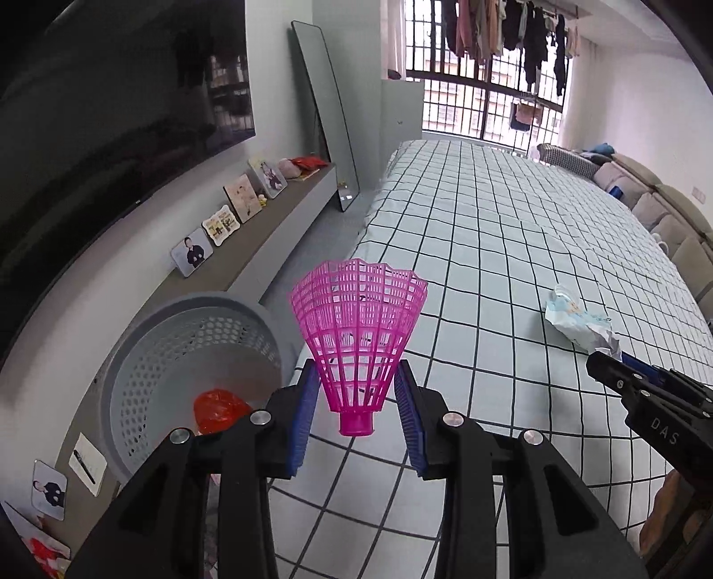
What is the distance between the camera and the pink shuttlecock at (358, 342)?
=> roughly 4.0 inches
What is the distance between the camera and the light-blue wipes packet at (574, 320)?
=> roughly 7.8 inches
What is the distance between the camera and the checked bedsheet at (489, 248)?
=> roughly 13.2 inches
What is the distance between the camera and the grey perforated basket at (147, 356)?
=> roughly 11.5 inches
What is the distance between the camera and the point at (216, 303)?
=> roughly 12.3 inches
